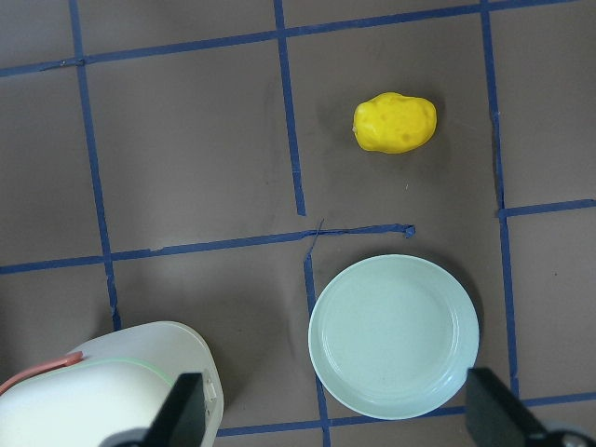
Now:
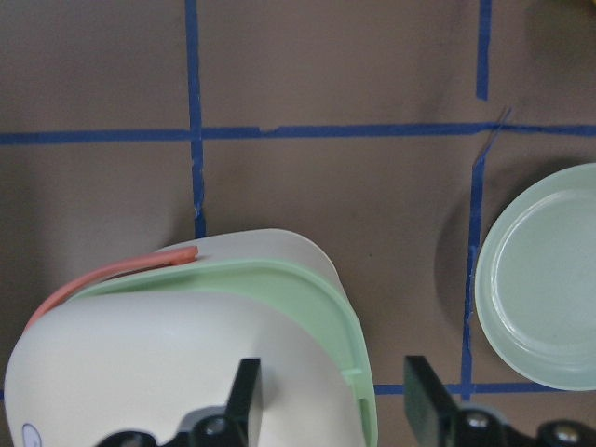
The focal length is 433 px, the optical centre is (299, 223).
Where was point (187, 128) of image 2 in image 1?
[101, 254]
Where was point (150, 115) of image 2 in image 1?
[75, 248]
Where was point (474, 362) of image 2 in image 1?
[327, 402]
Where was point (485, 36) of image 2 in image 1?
[297, 173]
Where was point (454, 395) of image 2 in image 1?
[315, 429]
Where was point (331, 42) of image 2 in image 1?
[193, 187]
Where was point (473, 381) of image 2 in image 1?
[329, 417]
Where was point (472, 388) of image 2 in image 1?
[329, 422]
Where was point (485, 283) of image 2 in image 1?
[319, 345]
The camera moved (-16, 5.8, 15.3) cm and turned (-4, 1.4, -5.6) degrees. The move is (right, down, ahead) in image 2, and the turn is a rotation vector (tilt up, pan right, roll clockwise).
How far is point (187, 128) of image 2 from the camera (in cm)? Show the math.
Match in image 1: (101, 254)
Lens distortion: small
Corrected for the turn = (101, 254) rotated by (4, -1.4, 5.6) degrees = (88, 204)
Parallax in x = 88 - 187 = -99 px
Pixels from centre = 88 - 299 = -211 px
Depth = (focal length * move right - pixels from centre * move ahead) / parallax = (433 * (-16) - (-211) * 15.3) / (-99) = (-6928 - (-3228.3)) / (-99) = -3699.7 / (-99) = 37.4 cm
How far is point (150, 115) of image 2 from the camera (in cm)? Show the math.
Match in image 1: (75, 248)
Lens distortion: small
Corrected for the turn = (75, 248) rotated by (4, -1.4, 5.6) degrees = (61, 195)
Parallax in x = 61 - 150 = -89 px
Pixels from centre = 61 - 299 = -238 px
Depth = (focal length * move right - pixels from centre * move ahead) / parallax = (433 * (-16) - (-238) * 15.3) / (-89) = (-6928 - (-3641.4)) / (-89) = -3286.6 / (-89) = 36.9 cm
